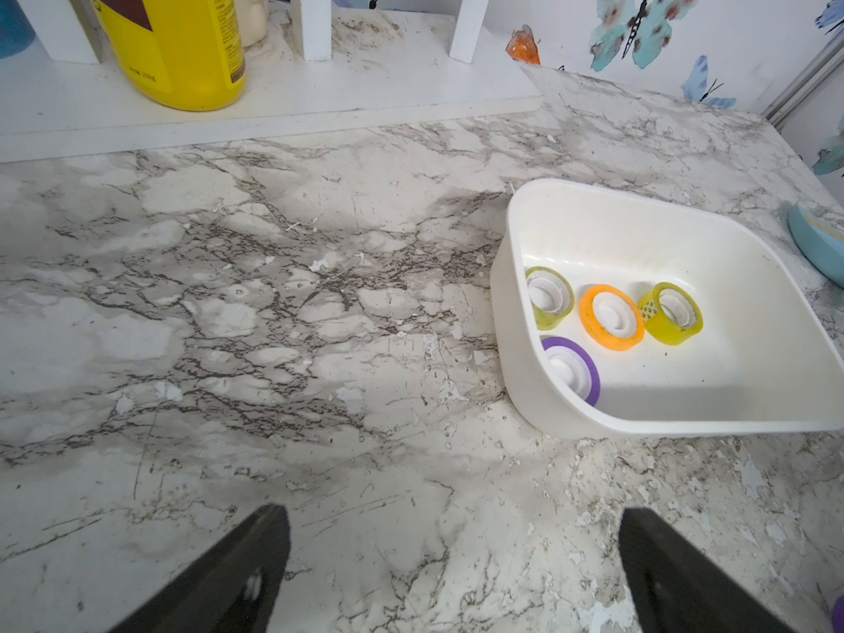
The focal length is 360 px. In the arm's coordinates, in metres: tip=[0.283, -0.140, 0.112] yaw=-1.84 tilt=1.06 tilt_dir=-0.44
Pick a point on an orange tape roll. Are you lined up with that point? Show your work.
Orange tape roll: pixel (608, 310)
Spot straight below the gripper: (394, 543)
Offset right in the picture ≈ 0.153 m
Offset up in the picture ≈ 0.151 m
Picture right, in the arm's axes = (cos(yaw), sin(yaw)) = (cos(-1.84), sin(-1.84)) = (-0.266, -0.964)
Picture up, in the arm's axes = (-sin(yaw), cos(yaw)) = (0.964, -0.266)
Move = offset right · picture right + offset up · picture up = 0.153 · (-0.266, -0.964) + 0.151 · (0.964, -0.266) = (0.105, -0.188) m
Goal = tip + move = (0.283, -0.140) + (0.105, -0.188) = (0.388, -0.328) m
Length of the move = √(0.105² + (-0.188)²) = 0.215 m
Lined up (within 0.02 m)? 0.215 ≥ 0.02, so no
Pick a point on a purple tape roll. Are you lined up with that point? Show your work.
Purple tape roll: pixel (583, 381)
Spot straight below the gripper: (394, 543)
Offset right in the picture ≈ 0.120 m
Offset up in the picture ≈ 0.092 m
Picture right, in the arm's axes = (cos(yaw), sin(yaw)) = (cos(-1.84), sin(-1.84)) = (-0.266, -0.964)
Picture up, in the arm's axes = (-sin(yaw), cos(yaw)) = (0.964, -0.266)
Move = offset right · picture right + offset up · picture up = 0.120 · (-0.266, -0.964) + 0.092 · (0.964, -0.266) = (0.057, -0.140) m
Goal = tip + move = (0.283, -0.140) + (0.057, -0.140) = (0.340, -0.280) m
Length of the move = √(0.057² + (-0.140)²) = 0.151 m
Lined up (within 0.02 m)? 0.151 ≥ 0.02, so no
